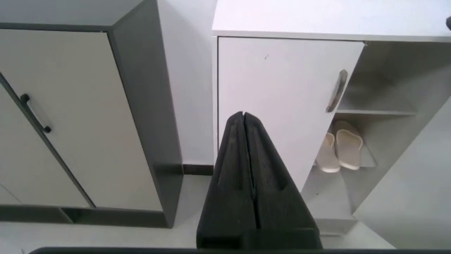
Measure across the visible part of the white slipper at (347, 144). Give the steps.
Real size: about 9.0 cm
Edge pixels: (335, 146), (362, 143)
Size in pixels = sqrt((362 - 335)^2 + (146 - 143)^2) = 27 px
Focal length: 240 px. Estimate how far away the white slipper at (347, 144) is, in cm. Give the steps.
Depth = focal length * real size / size in pixels = 240 * 9.0 / 27 = 80.0 cm
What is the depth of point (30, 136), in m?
0.58
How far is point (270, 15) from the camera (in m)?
0.42
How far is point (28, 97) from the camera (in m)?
0.49
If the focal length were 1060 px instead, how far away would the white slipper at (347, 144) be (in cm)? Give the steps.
Depth = focal length * real size / size in pixels = 1060 * 9.0 / 27 = 353.3 cm
